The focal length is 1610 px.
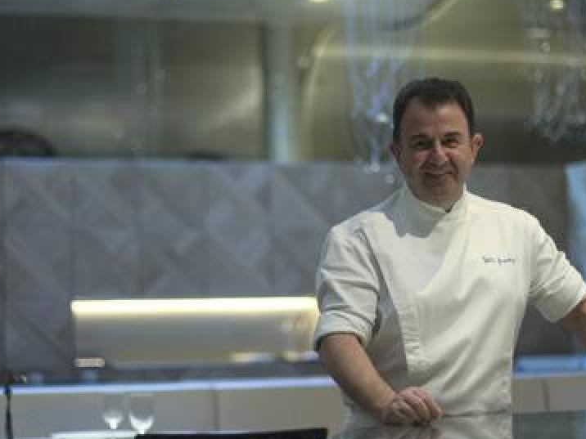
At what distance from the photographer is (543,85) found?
27.1 ft

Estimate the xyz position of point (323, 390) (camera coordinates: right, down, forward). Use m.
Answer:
(0.10, 0.58, 5.48)

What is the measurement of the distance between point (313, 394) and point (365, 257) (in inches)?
118

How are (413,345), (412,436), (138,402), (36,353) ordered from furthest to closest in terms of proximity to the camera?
(36,353), (138,402), (413,345), (412,436)

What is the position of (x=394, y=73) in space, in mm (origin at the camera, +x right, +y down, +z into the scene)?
(508, -732, 8064)

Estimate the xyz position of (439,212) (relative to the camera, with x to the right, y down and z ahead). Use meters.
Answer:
(0.24, -0.01, 2.58)

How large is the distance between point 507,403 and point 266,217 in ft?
17.7

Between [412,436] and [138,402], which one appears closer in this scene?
[412,436]

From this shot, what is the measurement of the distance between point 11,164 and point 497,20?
260 cm

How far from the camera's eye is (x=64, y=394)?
17.9 ft

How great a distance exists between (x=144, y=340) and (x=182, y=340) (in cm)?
19

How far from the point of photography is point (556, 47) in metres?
8.17

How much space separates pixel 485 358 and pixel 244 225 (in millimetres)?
5423

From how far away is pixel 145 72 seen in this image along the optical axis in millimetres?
7925

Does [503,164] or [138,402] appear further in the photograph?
[503,164]

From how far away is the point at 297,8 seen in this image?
26.8 feet

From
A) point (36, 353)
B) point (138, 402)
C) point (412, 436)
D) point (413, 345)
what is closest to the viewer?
point (412, 436)

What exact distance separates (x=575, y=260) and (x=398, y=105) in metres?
6.04

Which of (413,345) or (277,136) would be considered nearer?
(413,345)

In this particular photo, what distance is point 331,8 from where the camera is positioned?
815 centimetres

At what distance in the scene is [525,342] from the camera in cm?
839

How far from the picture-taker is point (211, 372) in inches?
304

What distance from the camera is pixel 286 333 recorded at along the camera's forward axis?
7872mm
